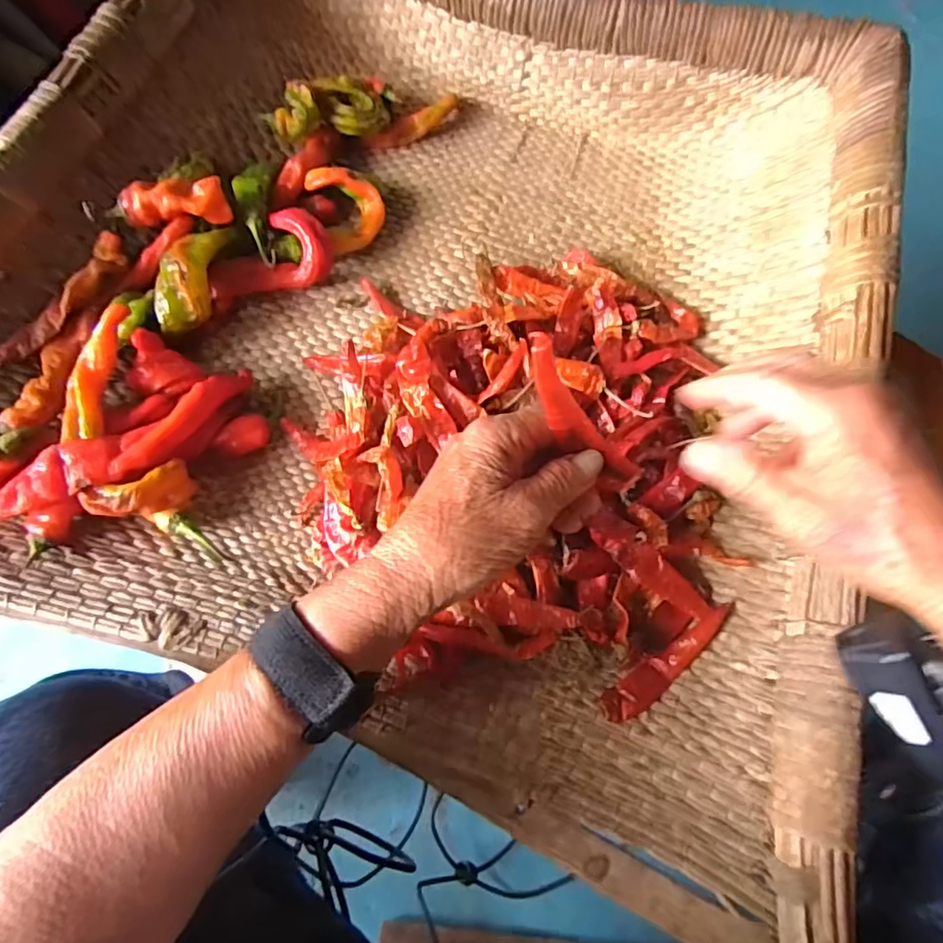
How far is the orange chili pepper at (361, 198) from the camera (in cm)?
47.4
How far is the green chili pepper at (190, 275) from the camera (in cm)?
41.2
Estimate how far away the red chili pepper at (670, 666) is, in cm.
35.2
